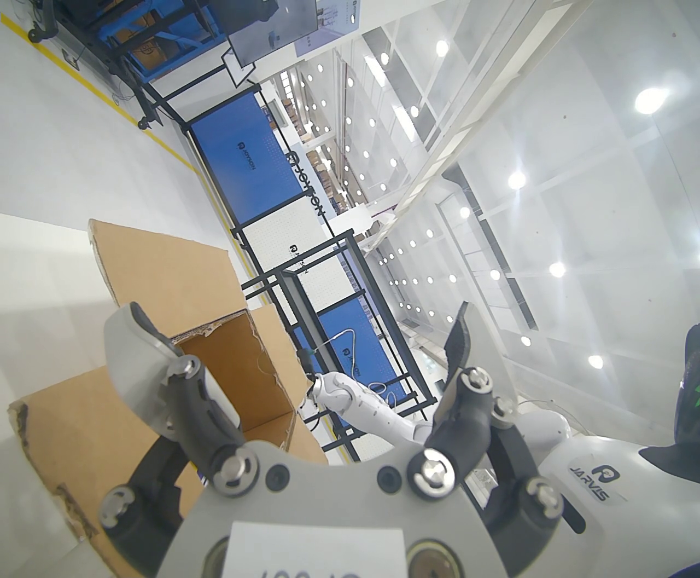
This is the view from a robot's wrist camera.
Roughly how far is the surface at (597,157) from the surface at (68,298) in the actual scene? Answer in meters. A rough figure will do.
They're about 5.5 m apart.
Roughly how far is the surface at (404,296) from the surface at (589,142) in the actual scene? Answer in meters. A rough figure will do.
They're about 4.5 m apart.
Roughly how far is the surface at (215,159) from the surface at (443,264) in the actual scene? Answer in meters. A rough figure will do.
They're about 5.4 m apart.
